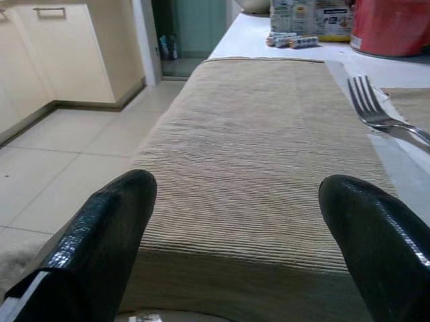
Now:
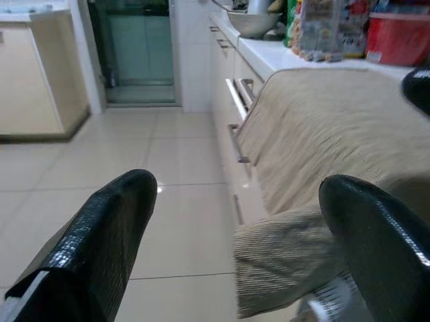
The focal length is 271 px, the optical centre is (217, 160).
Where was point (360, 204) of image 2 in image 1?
on the gripper
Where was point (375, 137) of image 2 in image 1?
hidden
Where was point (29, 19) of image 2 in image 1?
out of view
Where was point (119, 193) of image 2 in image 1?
on the gripper
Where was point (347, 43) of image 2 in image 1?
[330, 22]
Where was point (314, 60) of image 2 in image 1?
[277, 46]
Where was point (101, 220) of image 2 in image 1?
on the gripper
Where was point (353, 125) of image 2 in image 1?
[141, 148]
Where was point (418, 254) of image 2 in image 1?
on the gripper
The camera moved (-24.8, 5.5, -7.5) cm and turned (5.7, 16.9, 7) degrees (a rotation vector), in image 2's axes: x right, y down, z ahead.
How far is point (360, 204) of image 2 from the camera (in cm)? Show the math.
Match in image 1: it moves with the camera, so can't triangulate
Depth ≈ 7.8 cm
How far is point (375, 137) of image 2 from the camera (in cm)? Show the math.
Match in image 1: hidden, so can't triangulate
Depth ≈ 23.7 cm
